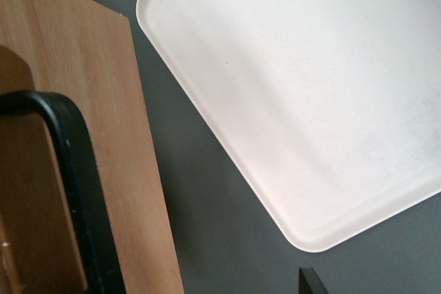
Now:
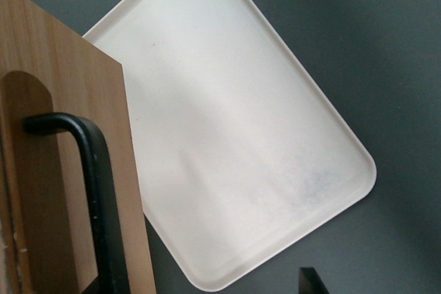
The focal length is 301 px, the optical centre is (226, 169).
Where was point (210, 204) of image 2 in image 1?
[313, 158]
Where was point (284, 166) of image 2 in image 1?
[408, 114]
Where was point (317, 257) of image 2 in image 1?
out of view
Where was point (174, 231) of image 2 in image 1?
[271, 187]
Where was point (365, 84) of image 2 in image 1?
out of view
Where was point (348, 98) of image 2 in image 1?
out of view
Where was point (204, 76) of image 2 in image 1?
[308, 6]
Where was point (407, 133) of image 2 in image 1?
out of view
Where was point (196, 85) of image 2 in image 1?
[298, 18]
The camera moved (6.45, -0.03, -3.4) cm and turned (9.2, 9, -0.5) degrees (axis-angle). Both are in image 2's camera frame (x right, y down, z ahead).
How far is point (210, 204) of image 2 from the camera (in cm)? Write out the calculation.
In image 1: (313, 158)
Lens distortion: small
With the camera's turn undone = (313, 158) rotated by (-9.2, -9, 0.5) degrees = (264, 207)
Disparity in x = 264 − 210 = 54 px
Pixels from centre = 264 − 226 = 38 px
Depth = (focal length × move right − pixels from centre × move ahead) ÷ disparity = (301 × 6.45 − 38 × (-3.4)) ÷ 54 = (1941.45 − (-129.2)) ÷ 54 = 2070.65 ÷ 54 = 38.3 cm
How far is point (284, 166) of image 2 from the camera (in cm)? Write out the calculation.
In image 1: (408, 114)
Lens distortion: small
With the camera's turn undone = (408, 114) rotated by (-9.2, -9, 0.5) degrees = (347, 167)
Disparity in x = 347 − 284 = 63 px
Pixels from centre = 347 − 226 = 121 px
Depth = (focal length × move right − pixels from centre × move ahead) ÷ disparity = (301 × 6.45 − 121 × (-3.4)) ÷ 63 = (1941.45 − (-411.4)) ÷ 63 = 2352.85 ÷ 63 = 37.3 cm
